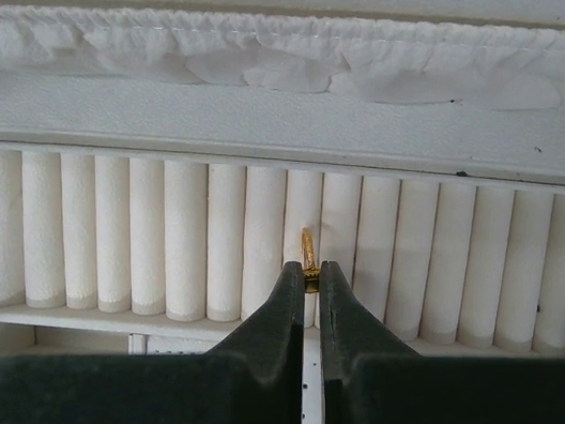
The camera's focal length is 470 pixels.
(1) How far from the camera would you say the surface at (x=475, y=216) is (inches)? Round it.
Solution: 6 in
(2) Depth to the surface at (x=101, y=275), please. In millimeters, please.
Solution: 176 mm
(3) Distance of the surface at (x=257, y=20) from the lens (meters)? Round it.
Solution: 0.10 m
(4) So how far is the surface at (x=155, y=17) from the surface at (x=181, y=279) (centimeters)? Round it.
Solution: 10 cm
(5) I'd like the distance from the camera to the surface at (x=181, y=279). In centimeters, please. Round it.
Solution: 17 cm
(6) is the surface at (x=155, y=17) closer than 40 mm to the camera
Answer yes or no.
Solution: No
